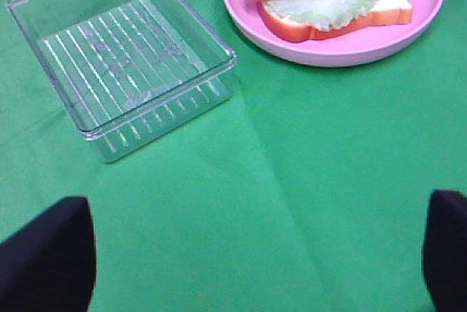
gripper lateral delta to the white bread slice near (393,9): right 131 mm
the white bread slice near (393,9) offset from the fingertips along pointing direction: 386 mm
